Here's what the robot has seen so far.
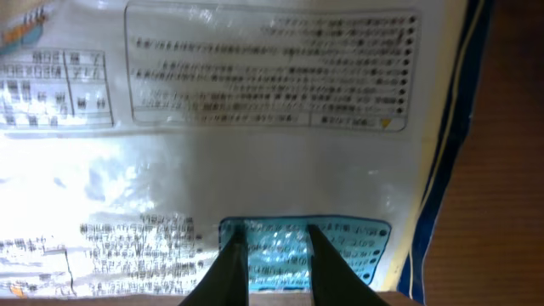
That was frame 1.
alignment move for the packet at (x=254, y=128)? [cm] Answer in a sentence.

Lining up the fingers on the packet at (x=254, y=128) means moving them 0.6 cm left and 3.5 cm up.

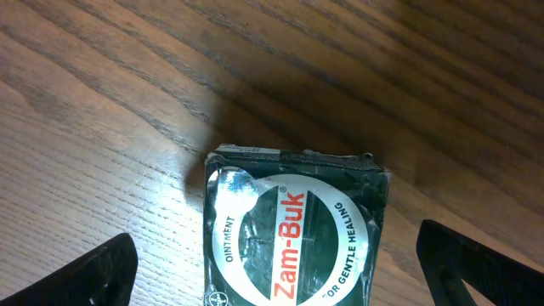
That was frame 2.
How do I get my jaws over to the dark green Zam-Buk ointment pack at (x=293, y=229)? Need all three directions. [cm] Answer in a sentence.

The move that takes the tool tip to the dark green Zam-Buk ointment pack at (x=293, y=229), in its own frame, is 0.8 cm right, 0.8 cm up and 0.2 cm forward.

